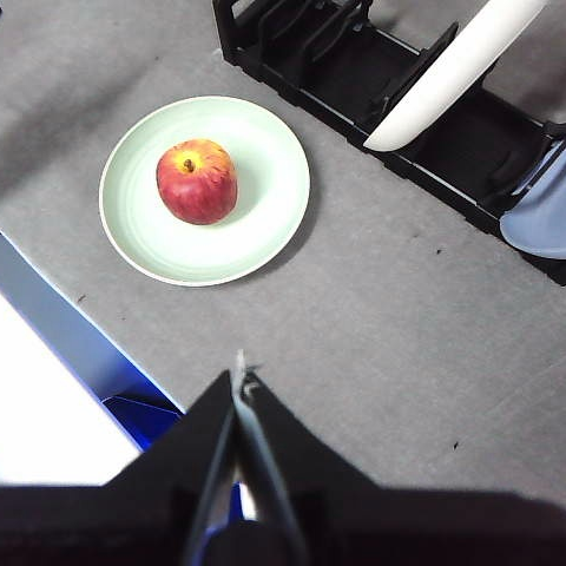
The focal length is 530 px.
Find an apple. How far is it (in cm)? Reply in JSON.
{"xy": [197, 182], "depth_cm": 45.0}
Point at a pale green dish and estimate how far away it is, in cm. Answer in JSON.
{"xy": [176, 252], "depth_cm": 49.8}
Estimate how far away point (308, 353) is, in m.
0.46
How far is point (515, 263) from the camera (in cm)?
46.6
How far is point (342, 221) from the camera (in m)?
0.50
